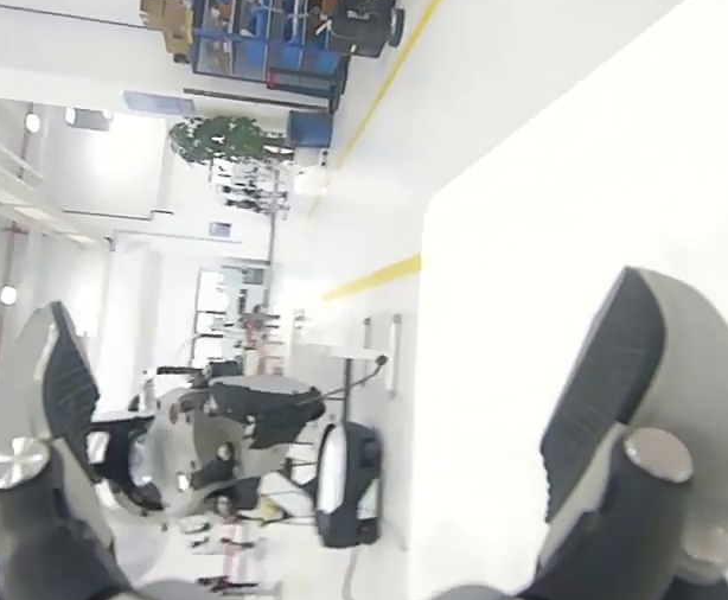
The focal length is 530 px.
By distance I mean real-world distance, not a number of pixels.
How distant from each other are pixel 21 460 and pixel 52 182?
8.23 metres

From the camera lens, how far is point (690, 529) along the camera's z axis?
0.260ft

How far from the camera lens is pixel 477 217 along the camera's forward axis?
636 millimetres

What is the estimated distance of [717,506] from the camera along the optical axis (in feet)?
0.26

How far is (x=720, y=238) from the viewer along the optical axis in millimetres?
315

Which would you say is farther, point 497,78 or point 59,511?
point 497,78

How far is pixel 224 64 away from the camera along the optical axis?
458.4 cm

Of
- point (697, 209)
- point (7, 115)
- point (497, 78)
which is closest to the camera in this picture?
point (697, 209)

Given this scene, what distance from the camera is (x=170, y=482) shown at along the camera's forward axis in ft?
0.97

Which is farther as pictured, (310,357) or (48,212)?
(48,212)

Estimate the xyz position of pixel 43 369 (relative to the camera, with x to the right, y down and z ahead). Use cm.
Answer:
(-5.9, 1.3, 9.4)

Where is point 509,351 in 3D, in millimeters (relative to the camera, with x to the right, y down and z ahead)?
(138, 48, 530)

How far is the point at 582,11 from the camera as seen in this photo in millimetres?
1610

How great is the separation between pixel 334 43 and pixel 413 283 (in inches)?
84.40

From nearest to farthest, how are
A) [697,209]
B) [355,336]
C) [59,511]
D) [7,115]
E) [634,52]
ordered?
[59,511], [697,209], [634,52], [355,336], [7,115]

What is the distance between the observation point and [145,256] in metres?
7.29

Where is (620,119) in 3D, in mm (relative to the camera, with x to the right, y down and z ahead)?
(192, -138, 406)

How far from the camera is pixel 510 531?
1.629 feet

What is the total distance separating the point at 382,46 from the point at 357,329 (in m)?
2.07

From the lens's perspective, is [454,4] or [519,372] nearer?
[519,372]

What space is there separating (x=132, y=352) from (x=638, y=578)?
8.18m

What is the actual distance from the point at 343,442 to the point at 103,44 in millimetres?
3997

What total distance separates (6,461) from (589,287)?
1.358 feet
